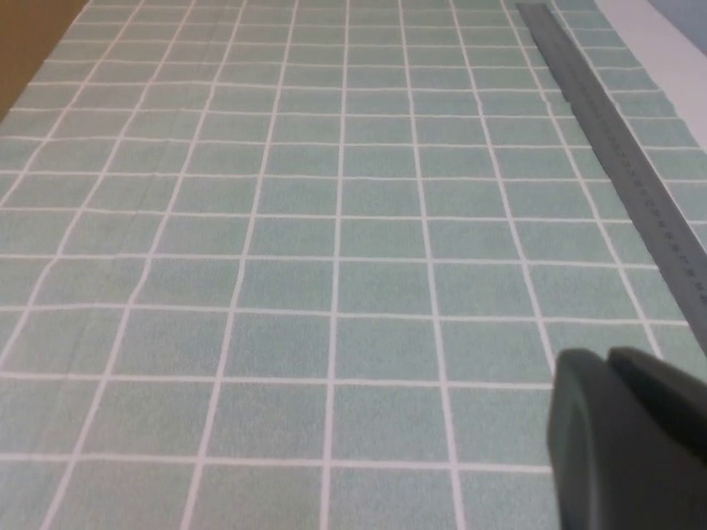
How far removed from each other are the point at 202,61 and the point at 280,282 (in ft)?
0.916

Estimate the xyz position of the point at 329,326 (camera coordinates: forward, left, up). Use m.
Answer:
(0.314, 0.007, -0.026)

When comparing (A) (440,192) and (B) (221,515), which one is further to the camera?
(A) (440,192)

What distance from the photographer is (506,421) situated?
0.898ft

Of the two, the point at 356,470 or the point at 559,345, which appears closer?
the point at 356,470

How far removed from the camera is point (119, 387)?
0.940ft

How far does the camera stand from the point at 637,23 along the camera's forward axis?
2.003 ft

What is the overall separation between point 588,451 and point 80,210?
1.196 ft

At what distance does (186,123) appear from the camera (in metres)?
0.462

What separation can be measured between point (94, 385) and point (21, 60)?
0.321 metres

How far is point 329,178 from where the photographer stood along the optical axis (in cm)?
41.1

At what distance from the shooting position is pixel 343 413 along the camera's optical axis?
0.907 ft

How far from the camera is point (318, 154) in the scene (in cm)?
43.2

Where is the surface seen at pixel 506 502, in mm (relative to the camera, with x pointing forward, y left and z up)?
(246, -59, -85)

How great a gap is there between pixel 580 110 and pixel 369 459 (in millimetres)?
329

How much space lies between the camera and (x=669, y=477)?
2.22 inches

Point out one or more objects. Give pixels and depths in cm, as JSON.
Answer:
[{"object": "grey strip", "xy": [618, 120], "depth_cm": 46.8}]

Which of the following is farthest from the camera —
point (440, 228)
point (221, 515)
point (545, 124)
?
point (545, 124)
